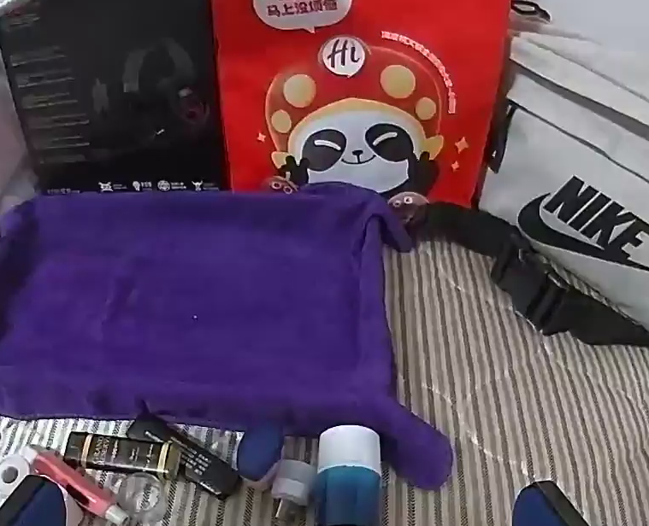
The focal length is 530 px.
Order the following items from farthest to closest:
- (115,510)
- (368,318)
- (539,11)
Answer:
(539,11) → (368,318) → (115,510)

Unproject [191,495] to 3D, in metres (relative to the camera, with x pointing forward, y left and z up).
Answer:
(0.281, 0.078, -0.136)

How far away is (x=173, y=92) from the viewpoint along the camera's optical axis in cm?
43.4

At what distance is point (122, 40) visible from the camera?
40.0 cm

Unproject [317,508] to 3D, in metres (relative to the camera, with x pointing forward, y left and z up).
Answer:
(0.257, 0.002, -0.129)

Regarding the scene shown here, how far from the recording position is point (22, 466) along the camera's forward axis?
257mm

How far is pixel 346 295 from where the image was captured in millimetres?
405

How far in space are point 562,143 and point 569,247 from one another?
3.39 inches

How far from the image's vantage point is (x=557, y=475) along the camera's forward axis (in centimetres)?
29.4

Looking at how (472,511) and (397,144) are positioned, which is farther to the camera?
(397,144)

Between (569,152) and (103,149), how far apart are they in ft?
1.367

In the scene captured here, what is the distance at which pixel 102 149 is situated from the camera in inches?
18.49

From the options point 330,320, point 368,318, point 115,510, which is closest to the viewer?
point 115,510

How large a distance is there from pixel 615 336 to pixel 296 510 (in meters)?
0.283

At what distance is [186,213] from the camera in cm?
45.2

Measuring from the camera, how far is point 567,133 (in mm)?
381

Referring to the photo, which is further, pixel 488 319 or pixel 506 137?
pixel 506 137

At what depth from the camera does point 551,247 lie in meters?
0.425

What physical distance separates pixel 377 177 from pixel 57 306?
29.4 cm

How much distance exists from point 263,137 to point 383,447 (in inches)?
10.82

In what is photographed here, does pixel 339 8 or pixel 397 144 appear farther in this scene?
pixel 397 144

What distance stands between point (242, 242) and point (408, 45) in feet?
0.706

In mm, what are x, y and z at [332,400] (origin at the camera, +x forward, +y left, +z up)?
(294, -5, -78)
